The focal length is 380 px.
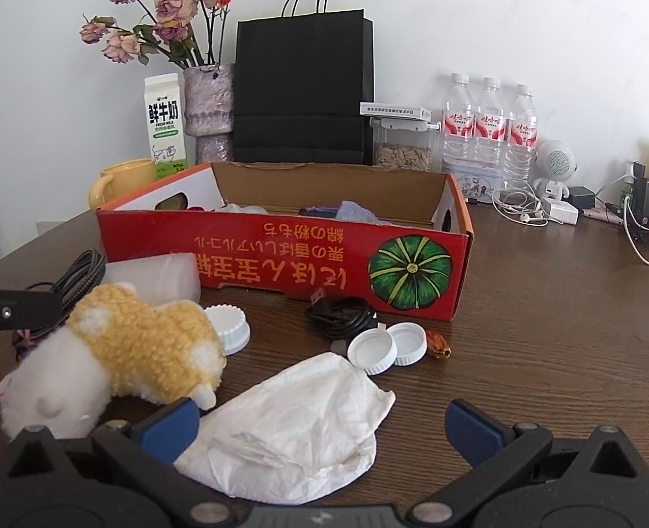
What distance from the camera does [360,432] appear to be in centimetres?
17.0

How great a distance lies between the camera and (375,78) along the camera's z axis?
0.693 meters

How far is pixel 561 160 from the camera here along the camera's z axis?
589mm

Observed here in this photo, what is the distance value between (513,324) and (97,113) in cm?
111.9

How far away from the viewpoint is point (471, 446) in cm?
10.0

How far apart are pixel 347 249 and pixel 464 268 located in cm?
8.4

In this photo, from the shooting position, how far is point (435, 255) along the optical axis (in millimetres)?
253

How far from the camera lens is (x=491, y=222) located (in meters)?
0.507

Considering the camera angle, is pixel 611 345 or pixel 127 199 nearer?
pixel 611 345

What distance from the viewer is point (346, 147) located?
2.146ft

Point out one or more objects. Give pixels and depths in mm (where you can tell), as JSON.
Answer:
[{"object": "red cardboard box", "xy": [282, 265], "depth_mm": 288}, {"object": "crumpled white tissue", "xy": [292, 433], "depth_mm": 166}, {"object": "yellow-and-white plush toy", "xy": [119, 357], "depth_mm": 170}, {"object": "black USB cable", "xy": [343, 319]}]

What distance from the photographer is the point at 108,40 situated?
552 mm

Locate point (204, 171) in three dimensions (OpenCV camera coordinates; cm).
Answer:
(-16.3, -13.0, 49.3)

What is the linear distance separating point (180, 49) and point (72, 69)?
52.8cm

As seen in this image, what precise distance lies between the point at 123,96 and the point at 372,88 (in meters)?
0.662

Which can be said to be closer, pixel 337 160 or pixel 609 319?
pixel 609 319

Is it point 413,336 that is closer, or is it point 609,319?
point 413,336

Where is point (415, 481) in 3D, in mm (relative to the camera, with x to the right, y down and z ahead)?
(43, 100, 152)
